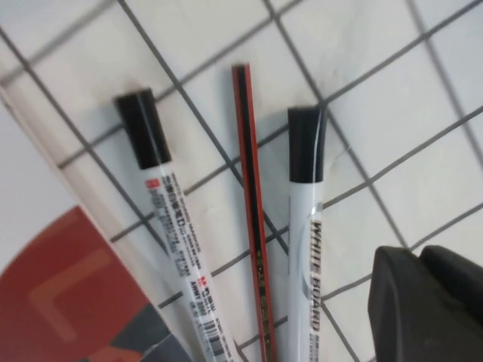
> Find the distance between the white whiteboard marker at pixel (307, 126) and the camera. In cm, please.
Depth: 18.1 cm.
